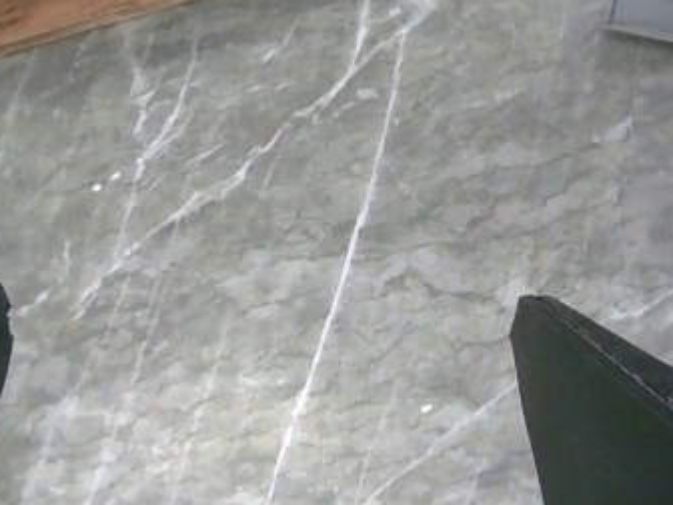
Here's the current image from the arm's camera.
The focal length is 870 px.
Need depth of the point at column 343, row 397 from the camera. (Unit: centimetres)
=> 36.0 centimetres.
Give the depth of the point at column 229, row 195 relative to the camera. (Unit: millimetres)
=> 386 millimetres.
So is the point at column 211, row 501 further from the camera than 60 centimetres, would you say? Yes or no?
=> No.
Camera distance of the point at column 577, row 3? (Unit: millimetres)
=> 371 millimetres.
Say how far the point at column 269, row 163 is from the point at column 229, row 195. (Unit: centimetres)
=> 2.3 centimetres.
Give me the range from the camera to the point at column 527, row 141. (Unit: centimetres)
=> 36.4 centimetres.
